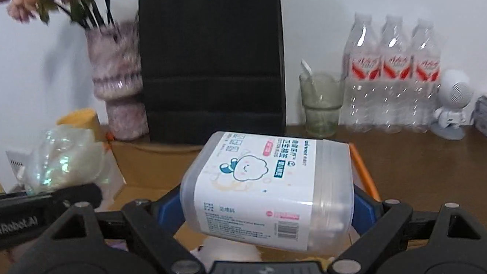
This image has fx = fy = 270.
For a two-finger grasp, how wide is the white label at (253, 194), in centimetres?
It's about 4.8 centimetres across.
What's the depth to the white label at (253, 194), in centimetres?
10.6 centimetres from the camera.
